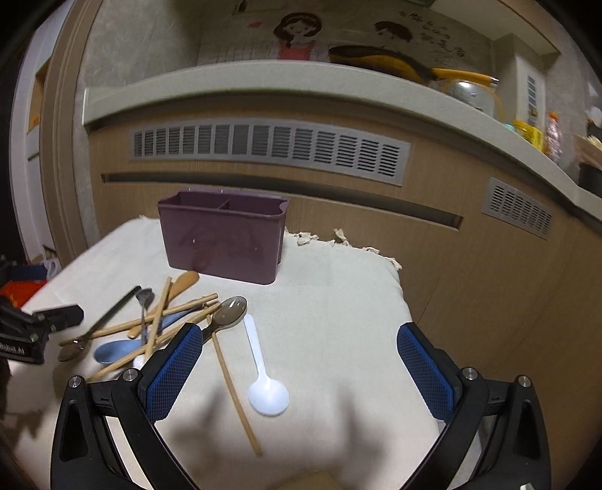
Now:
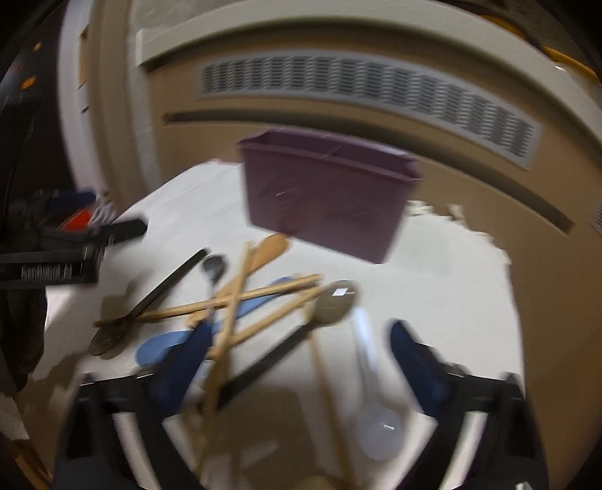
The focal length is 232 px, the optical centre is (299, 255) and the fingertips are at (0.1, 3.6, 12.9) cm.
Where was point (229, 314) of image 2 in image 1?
[154, 326]
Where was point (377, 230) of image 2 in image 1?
[263, 259]
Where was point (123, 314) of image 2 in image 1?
[82, 334]
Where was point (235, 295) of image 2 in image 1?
[158, 312]
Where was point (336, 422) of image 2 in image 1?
[235, 391]
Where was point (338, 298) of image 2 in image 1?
[231, 308]
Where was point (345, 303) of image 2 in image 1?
[236, 312]
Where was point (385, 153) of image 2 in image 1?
[265, 199]
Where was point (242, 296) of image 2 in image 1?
[163, 313]
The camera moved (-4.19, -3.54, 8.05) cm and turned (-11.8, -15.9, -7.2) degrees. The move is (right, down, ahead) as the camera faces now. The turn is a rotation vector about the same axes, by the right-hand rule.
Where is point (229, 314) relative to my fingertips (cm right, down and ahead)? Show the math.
Same point in image 1: (154, 326)
Lens distortion: too large to triangulate
Depth by eye ≈ 17.0 cm
Right of the camera ≈ -5.5 cm
Down from the camera ≈ 4.6 cm
From the fingertips = (right, down, depth) − fingertips = (-5.5, 4.6, 17.0) − (0.1, 3.6, 12.9) = (-5.6, 1.0, 4.1) cm
Would the fingertips close on that exact spot? no
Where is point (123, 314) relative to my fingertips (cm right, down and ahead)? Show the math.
Same point in image 1: (82, 334)
Lens distortion: too large to triangulate
Depth by eye ≈ 16.9 cm
Right of the camera ≈ -16.8 cm
Down from the camera ≈ 5.7 cm
From the fingertips = (right, down, depth) − fingertips = (-16.8, 5.7, 16.9) − (0.1, 3.6, 12.9) = (-16.9, 2.1, 4.0) cm
Would the fingertips close on that exact spot? no
